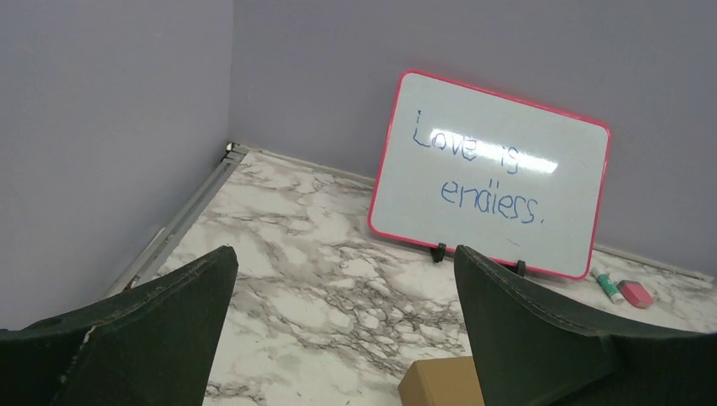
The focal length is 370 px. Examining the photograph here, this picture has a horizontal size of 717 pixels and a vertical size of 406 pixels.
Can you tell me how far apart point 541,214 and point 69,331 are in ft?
2.313

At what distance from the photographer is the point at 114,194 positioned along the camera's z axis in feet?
1.436

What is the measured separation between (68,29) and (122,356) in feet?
1.192

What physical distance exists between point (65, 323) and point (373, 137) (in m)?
0.704

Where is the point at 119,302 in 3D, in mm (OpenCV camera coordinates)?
(-59, 23, 88)

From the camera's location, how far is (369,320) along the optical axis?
504mm

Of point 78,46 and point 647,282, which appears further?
point 647,282

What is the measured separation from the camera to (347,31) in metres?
0.643

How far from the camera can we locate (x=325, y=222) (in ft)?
2.112

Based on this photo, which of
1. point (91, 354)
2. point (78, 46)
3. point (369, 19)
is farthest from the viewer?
point (369, 19)

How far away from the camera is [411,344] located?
0.489 metres

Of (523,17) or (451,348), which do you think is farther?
(523,17)

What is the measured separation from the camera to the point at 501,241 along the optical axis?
25.48 inches

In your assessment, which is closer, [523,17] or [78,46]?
[78,46]

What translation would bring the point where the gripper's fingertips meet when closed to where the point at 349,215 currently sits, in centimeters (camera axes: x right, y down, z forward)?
(-1.5, -0.4, 52.8)

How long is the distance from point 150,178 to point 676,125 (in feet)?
2.996

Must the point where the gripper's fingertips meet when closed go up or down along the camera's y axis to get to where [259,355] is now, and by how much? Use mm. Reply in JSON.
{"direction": "down", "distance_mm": 153}

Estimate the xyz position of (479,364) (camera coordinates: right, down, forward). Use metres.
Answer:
(0.038, 0.051, 0.119)

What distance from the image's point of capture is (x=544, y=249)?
0.656m

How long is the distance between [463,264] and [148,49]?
0.464m

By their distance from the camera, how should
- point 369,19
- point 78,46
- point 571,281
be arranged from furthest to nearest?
point 571,281, point 369,19, point 78,46

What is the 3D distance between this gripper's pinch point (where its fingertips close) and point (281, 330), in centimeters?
34.7

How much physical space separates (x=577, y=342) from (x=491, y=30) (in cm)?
66.9

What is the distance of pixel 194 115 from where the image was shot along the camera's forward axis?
0.597 metres

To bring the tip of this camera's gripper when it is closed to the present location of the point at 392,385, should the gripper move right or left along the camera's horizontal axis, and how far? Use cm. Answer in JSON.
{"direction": "right", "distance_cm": 4.4}

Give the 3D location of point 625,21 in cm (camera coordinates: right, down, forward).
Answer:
(43.4, -30.6, 59.6)

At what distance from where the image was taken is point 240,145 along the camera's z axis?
2.595ft
